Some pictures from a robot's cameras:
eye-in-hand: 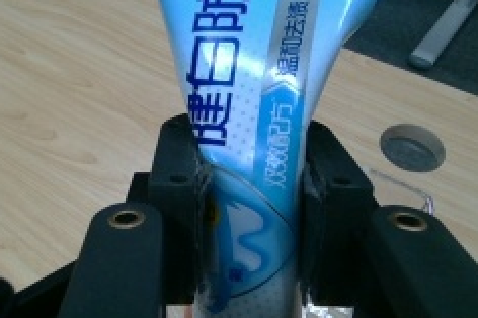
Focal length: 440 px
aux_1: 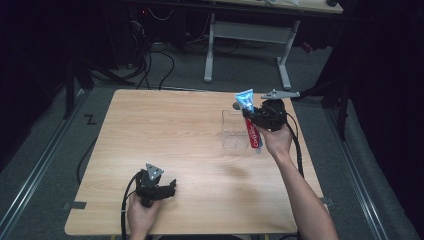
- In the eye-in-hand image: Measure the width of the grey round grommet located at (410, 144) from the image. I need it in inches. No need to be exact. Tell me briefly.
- The breadth of the grey round grommet located at (410, 144) is about 2 inches.
